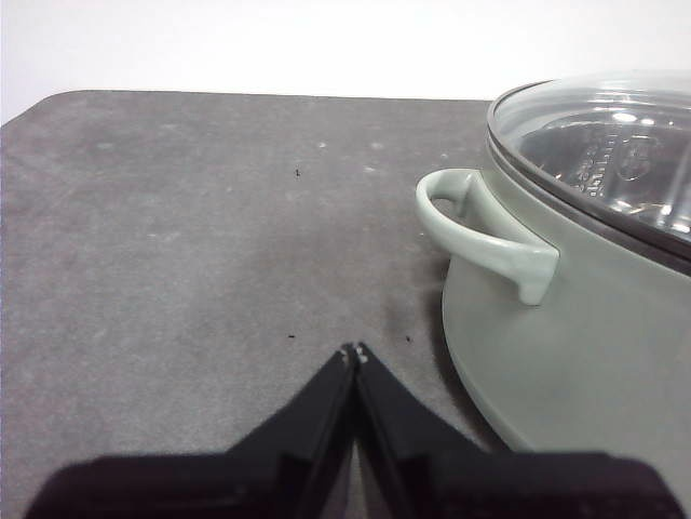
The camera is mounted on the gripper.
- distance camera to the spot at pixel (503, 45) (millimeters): 708
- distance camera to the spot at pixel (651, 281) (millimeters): 154
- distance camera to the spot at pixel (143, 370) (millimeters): 276
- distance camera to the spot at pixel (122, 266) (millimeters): 354
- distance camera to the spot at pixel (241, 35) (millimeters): 679
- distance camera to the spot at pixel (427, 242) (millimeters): 402
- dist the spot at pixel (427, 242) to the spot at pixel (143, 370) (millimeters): 231
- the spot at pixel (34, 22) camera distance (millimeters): 652
